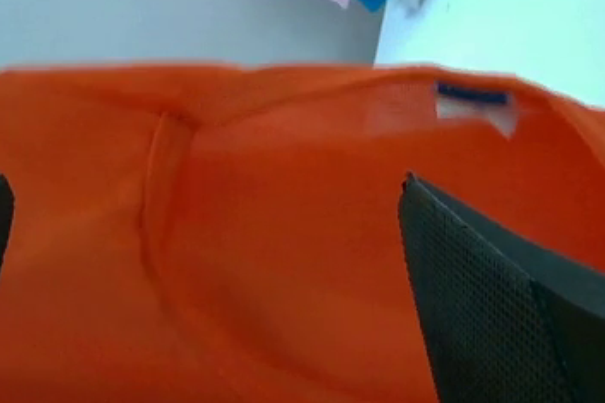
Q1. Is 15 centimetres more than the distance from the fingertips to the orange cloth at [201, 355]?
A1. Yes

